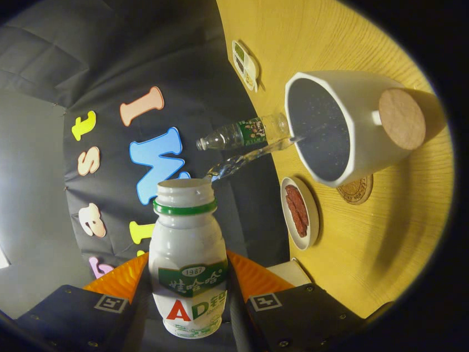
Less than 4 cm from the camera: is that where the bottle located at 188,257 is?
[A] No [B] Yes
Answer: [A]
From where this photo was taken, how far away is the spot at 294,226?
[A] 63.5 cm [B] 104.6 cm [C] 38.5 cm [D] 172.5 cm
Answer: [C]
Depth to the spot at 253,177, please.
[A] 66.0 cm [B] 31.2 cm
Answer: [A]
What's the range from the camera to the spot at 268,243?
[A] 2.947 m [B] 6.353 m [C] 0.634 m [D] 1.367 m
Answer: [C]
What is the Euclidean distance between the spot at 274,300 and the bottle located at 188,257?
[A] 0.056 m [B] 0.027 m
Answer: [A]
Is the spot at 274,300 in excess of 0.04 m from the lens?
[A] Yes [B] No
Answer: [A]
